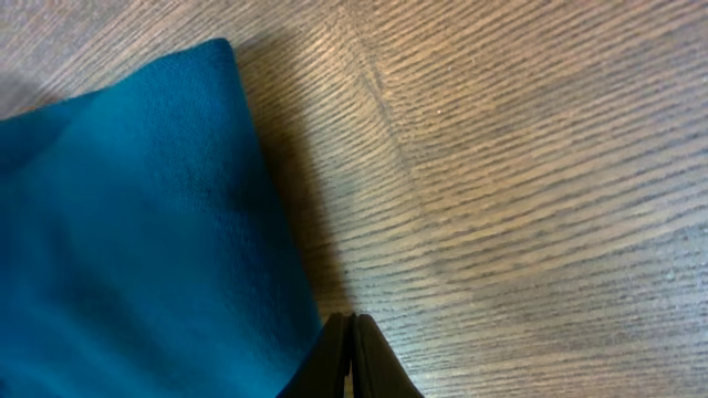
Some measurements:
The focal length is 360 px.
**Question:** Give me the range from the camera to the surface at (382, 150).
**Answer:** 118 mm.

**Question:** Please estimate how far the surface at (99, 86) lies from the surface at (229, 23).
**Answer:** 72 mm.

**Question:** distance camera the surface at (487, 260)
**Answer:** 114 mm.

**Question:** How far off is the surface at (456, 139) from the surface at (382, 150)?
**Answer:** 24 mm.

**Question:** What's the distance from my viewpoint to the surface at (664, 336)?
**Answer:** 102 mm.

